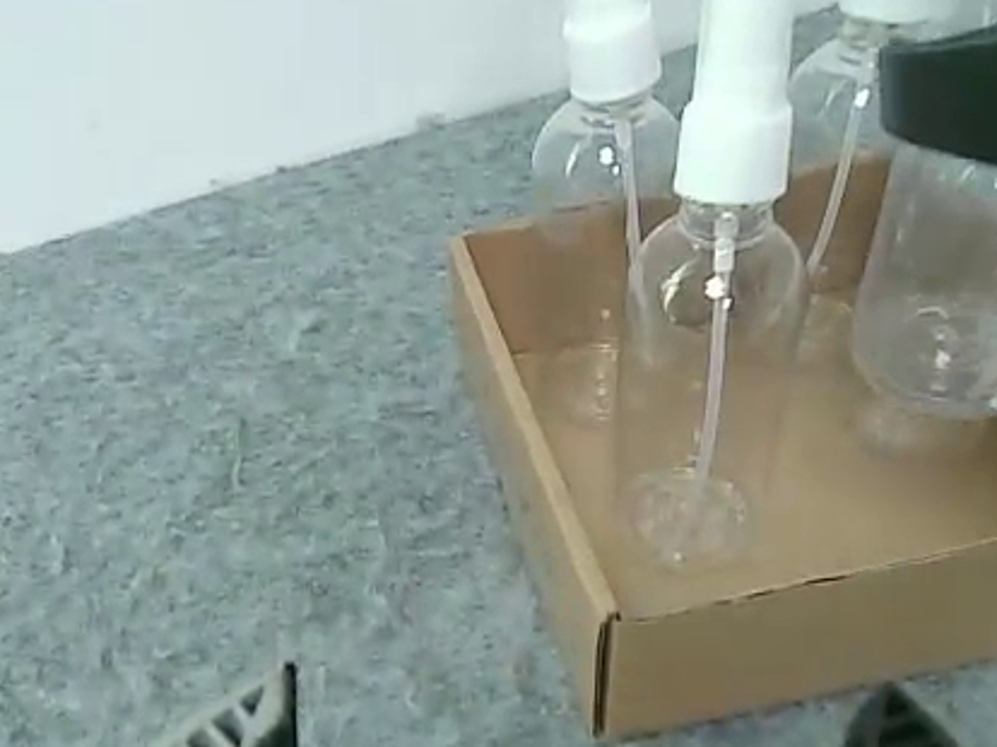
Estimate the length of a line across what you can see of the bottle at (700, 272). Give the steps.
Real size ≈ 3.9 cm
Endpoints: (631, 265), (805, 283)
Size in pixels = √((805 − 631)² + (283 − 265)²) = 175 px
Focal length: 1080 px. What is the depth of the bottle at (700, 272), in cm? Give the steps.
Depth = focal length × real size / size in pixels = 1080 × 3.9 / 175 = 24.1 cm
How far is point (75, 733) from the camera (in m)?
0.283
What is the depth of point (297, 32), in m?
0.443
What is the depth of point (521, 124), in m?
0.482
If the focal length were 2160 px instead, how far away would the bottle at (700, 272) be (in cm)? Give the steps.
Depth = focal length × real size / size in pixels = 2160 × 3.9 / 175 = 48.1 cm
